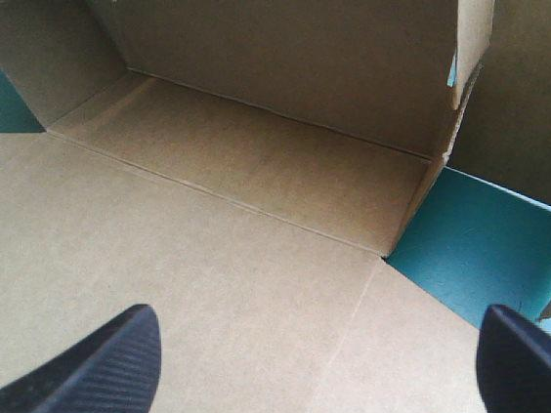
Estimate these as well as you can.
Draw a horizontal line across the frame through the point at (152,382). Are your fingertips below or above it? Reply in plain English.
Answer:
The fingertips appear above the point at (152,382) in the frame.
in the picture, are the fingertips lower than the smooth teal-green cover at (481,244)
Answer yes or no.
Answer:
Yes.
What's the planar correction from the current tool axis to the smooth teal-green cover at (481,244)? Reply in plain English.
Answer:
Aligning the claw with the smooth teal-green cover at (481,244) in the tool frame takes 4.1 in right and 2.1 in down.
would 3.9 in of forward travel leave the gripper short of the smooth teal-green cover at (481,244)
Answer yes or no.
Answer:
Yes
